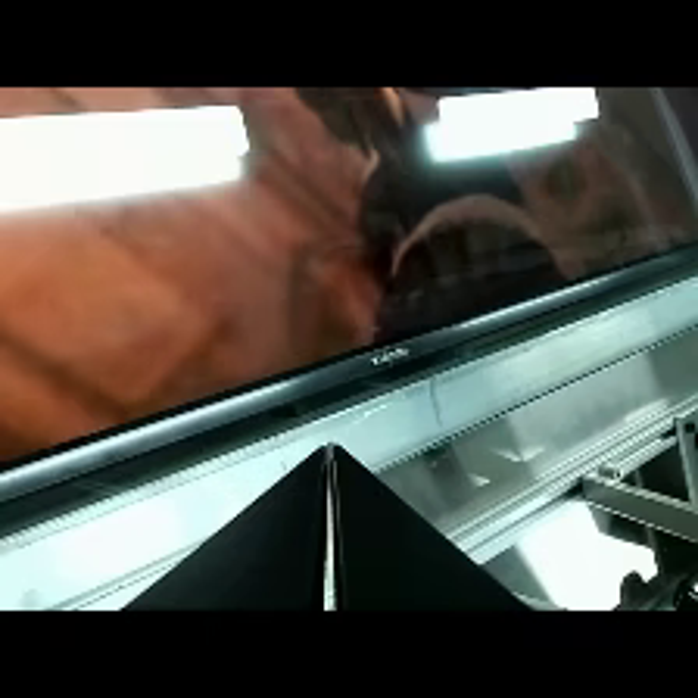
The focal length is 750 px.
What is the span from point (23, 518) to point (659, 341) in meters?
0.49

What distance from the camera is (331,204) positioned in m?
0.44

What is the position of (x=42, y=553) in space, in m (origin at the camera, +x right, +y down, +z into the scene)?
(-0.121, 0.082, 0.318)

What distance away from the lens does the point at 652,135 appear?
0.64 m

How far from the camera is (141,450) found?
14.16 inches

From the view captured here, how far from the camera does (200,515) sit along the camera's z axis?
14.30 inches

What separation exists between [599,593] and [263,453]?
29.1cm

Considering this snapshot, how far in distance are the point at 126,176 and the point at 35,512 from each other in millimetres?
164

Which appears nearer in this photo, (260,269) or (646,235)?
(260,269)

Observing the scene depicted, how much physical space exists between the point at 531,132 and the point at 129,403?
36.1cm

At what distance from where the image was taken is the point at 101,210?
1.180 ft

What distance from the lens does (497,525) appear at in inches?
18.15

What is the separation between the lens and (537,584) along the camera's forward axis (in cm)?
48.4

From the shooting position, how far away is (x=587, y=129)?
587 mm

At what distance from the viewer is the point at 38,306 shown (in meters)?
0.34

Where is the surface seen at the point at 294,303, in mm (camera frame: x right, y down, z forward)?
(-17, -32, 417)

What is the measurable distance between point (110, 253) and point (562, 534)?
340 millimetres

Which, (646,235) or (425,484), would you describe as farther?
(646,235)

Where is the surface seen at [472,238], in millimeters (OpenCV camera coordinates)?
(99, -83, 505)

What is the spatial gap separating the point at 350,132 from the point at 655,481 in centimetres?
35.0

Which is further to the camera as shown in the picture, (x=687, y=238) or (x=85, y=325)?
(x=687, y=238)
